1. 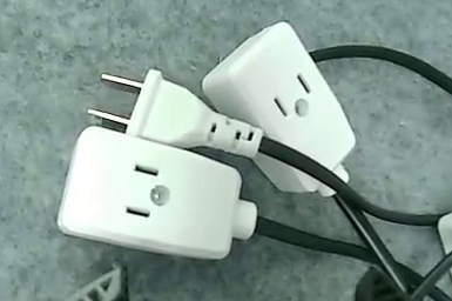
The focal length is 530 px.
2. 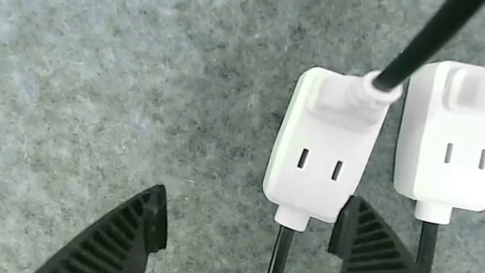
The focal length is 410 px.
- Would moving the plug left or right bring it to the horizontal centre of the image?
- Left
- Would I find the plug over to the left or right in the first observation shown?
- Left
